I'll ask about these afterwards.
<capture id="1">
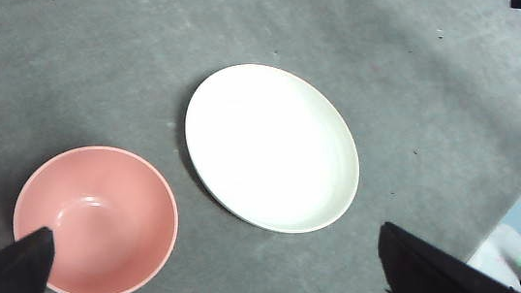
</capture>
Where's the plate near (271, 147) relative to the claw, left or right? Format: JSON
{"answer": "right"}
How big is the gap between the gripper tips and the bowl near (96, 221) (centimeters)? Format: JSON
{"answer_cm": 28.9}
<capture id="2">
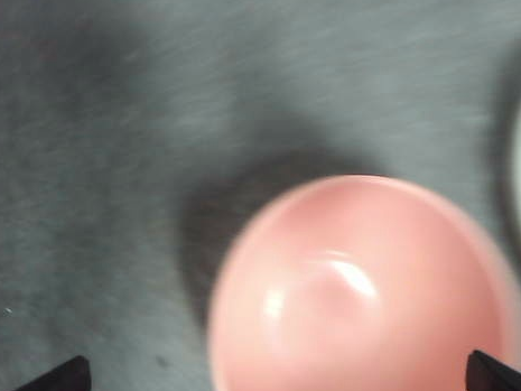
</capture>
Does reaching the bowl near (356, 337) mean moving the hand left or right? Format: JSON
{"answer": "right"}
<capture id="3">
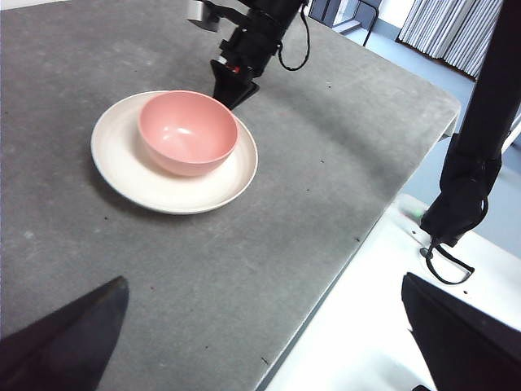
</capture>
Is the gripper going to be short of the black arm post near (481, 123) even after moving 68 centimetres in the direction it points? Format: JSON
{"answer": false}
